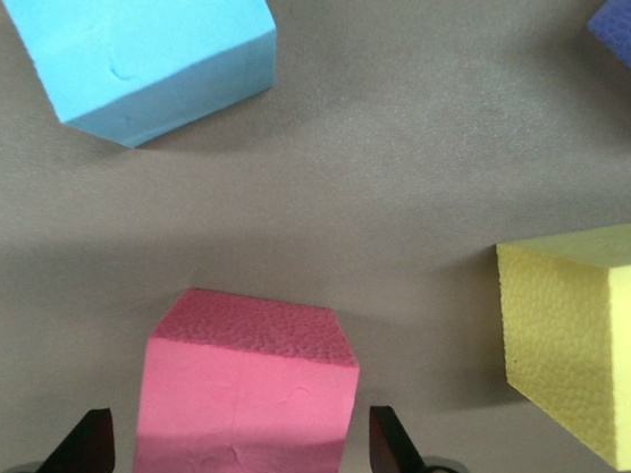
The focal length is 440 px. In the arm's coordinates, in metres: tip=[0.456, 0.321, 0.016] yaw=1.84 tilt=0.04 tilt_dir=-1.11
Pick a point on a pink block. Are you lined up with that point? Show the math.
Pink block: pixel (249, 383)
Where the gripper would land: (241, 415)
Gap right in the image ≈ 0.007 m
Gap up in the image ≈ 0.030 m
Image right, in the arm's axes = (cos(yaw), sin(yaw)) = (cos(1.84), sin(1.84)) = (-0.266, 0.964)
Image up, in the arm's axes = (-sin(yaw), cos(yaw)) = (-0.964, -0.266)
Move = gap right * image right + gap up * image up = 0.007 * (-0.266, 0.964) + 0.030 * (-0.964, -0.266) = (-0.031, -0.001) m
New position = tip + move = (0.456, 0.321) + (-0.031, -0.001) = (0.425, 0.320) m
Length of the move = sqrt((-0.031)^2 + (-0.001)^2) = 0.031 m
Lined up (within 0.02 m)? 0.031 >= 0.02, so no
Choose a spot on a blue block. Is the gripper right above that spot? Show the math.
Blue block: pixel (135, 58)
Where the gripper would land: (241, 415)
Gap right in the image ≈ -0.020 m
Gap up in the image ≈ 0.115 m
Image right, in the arm's axes = (cos(yaw), sin(yaw)) = (cos(1.84), sin(1.84)) = (-0.266, 0.964)
Image up, in the arm's axes = (-sin(yaw), cos(yaw)) = (-0.964, -0.266)
Move = gap right * image right + gap up * image up = -0.020 * (-0.266, 0.964) + 0.115 * (-0.964, -0.266) = (-0.106, -0.050) m
New position = tip + move = (0.456, 0.321) + (-0.106, -0.050) = (0.350, 0.271) m
Length of the move = sqrt((-0.106)^2 + (-0.050)^2) = 0.117 m
Lined up (within 0.02 m)? 0.117 >= 0.02, so no
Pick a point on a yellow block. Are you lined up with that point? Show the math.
Yellow block: pixel (564, 283)
Where the gripper would land: (241, 415)
Gap right in the image ≈ 0.102 m
Gap up in the image ≈ 0.054 m
Image right, in the arm's axes = (cos(yaw), sin(yaw)) = (cos(1.84), sin(1.84)) = (-0.266, 0.964)
Image up, in the arm's axes = (-sin(yaw), cos(yaw)) = (-0.964, -0.266)
Move = gap right * image right + gap up * image up = 0.102 * (-0.266, 0.964) + 0.054 * (-0.964, -0.266) = (-0.079, 0.084) m
New position = tip + move = (0.456, 0.321) + (-0.079, 0.084) = (0.377, 0.405) m
Length of the move = sqrt((-0.079)^2 + 0.084^2) = 0.115 m
Lined up (within 0.02 m)? 0.115 >= 0.02, so no
